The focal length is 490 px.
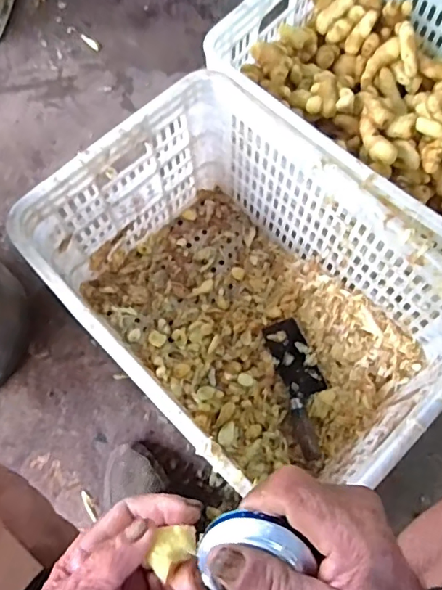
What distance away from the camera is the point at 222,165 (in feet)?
2.817

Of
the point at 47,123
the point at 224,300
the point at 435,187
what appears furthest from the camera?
the point at 47,123

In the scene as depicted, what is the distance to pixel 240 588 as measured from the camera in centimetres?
23.3

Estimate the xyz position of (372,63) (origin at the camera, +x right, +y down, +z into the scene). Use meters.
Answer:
(0.252, -0.384, 0.815)

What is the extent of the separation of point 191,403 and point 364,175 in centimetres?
43.4

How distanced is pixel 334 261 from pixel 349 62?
35.3 cm

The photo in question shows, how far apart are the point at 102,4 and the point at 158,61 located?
199 mm

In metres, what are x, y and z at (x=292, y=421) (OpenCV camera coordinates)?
(0.113, 0.200, 0.767)

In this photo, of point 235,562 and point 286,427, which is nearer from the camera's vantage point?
point 235,562

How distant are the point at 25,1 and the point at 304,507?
1251 mm

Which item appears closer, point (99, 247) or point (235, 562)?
point (235, 562)

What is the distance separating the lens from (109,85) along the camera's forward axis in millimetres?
1033

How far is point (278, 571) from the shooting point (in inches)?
9.19

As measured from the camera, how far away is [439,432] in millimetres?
787

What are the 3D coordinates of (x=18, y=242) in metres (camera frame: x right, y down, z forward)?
(-0.237, -0.061, 0.592)

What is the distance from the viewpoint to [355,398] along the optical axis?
0.756 meters

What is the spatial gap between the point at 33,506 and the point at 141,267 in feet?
1.475

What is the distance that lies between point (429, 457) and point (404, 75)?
0.620 meters

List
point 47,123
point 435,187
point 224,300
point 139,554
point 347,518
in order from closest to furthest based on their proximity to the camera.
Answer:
point 347,518 → point 139,554 → point 435,187 → point 224,300 → point 47,123

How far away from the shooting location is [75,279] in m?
0.806

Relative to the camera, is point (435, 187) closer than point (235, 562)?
No

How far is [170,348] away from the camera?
0.829m

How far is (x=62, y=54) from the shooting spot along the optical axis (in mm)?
1073
